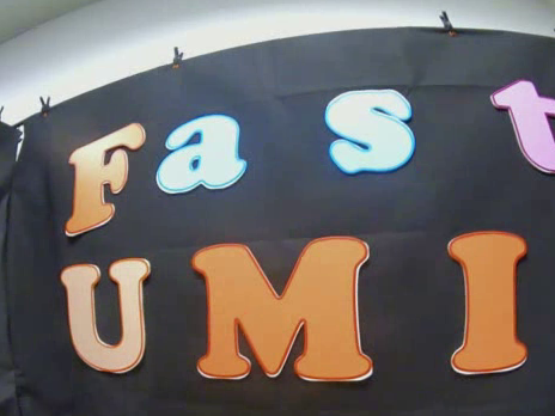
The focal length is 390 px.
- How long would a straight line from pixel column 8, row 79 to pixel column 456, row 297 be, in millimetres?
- I get 2062 mm.
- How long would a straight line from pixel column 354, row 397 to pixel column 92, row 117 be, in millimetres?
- I get 1253 mm.
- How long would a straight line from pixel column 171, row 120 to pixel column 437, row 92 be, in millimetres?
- I get 719 mm.
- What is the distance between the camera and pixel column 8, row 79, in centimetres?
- 149.5 cm, roughly.
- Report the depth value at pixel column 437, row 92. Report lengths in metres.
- Approximately 0.908 m.
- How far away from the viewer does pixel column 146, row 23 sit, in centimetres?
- The depth is 140.2 cm.
